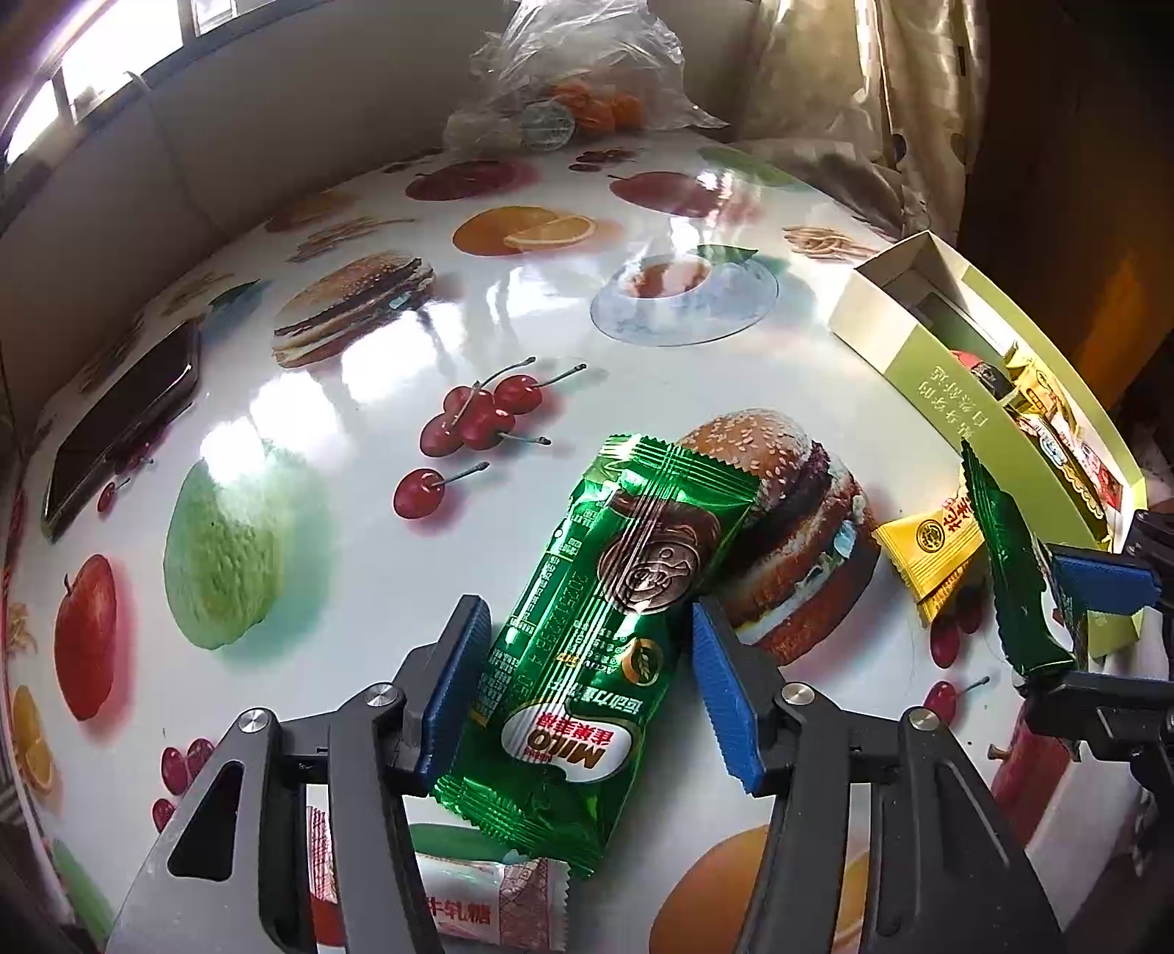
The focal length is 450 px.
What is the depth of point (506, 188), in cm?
25.5
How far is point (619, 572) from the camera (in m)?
0.107
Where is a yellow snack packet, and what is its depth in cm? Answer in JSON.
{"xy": [927, 548], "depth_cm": 12.1}
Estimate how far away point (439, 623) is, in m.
0.123
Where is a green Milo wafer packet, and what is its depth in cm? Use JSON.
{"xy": [585, 654], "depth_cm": 10.0}
